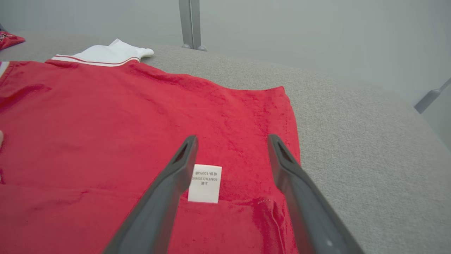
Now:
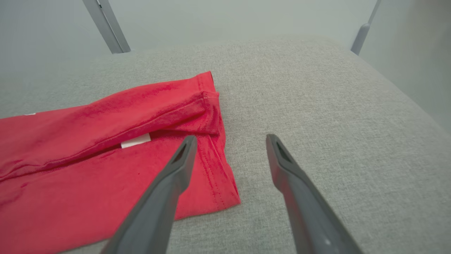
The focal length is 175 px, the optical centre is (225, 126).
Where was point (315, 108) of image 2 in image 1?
[387, 171]
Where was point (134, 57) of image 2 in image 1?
[217, 61]
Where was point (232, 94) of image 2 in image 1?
[309, 129]
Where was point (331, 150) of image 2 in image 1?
[397, 219]
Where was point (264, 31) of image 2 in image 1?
[330, 65]
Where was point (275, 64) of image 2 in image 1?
[352, 112]
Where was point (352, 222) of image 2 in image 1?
out of view
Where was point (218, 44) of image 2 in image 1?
[296, 72]
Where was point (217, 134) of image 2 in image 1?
hidden
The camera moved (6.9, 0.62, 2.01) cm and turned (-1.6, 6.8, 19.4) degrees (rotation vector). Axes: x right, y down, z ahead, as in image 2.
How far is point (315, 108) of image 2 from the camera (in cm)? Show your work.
Same point in image 1: (387, 171)
Lens distortion: too large to triangulate
Depth ~ 20.2 cm
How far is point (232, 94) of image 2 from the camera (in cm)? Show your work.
Same point in image 1: (309, 129)
Lens distortion: small
With the camera's turn undone = (309, 129) rotated by (1.6, -6.8, -19.4) degrees = (281, 101)
Parallax in x = 281 - 232 = 49 px
Pixels from centre = 281 - 225 = 56 px
Depth = (focal length * move right - pixels from centre * move ahead) / parallax = (175 * 6.9 - 56 * 2.01) / 49 = (1207.5 - 112.56) / 49 = 1094.94 / 49 = 22.3 cm
